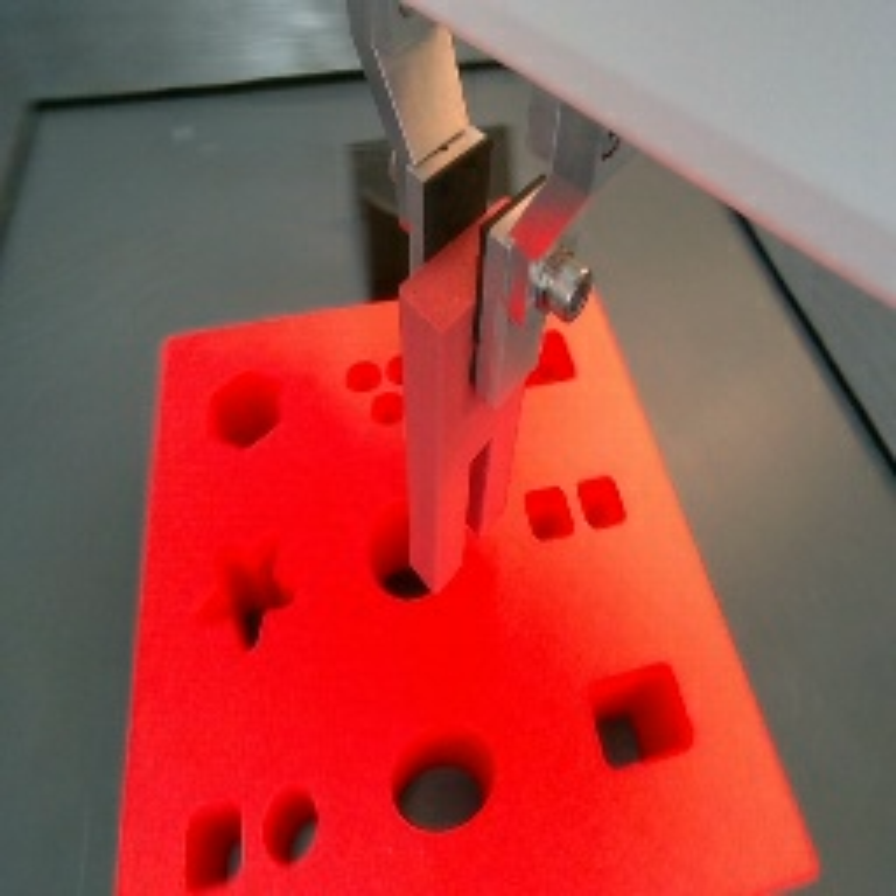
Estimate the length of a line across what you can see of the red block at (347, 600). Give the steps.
Actual size ≈ 22.8 cm
Edge pixels: (141, 600), (712, 600)
Size in pixels = 712 − 141 = 571 px
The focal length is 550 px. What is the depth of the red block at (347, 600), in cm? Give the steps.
Depth = focal length × actual size / size in pixels = 550 × 22.8 / 571 = 22.0 cm
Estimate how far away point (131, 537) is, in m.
0.280
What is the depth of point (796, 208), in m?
0.062
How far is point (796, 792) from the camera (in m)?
0.239
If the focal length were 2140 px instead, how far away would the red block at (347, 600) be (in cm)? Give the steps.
Depth = focal length × actual size / size in pixels = 2140 × 22.8 / 571 = 85.5 cm
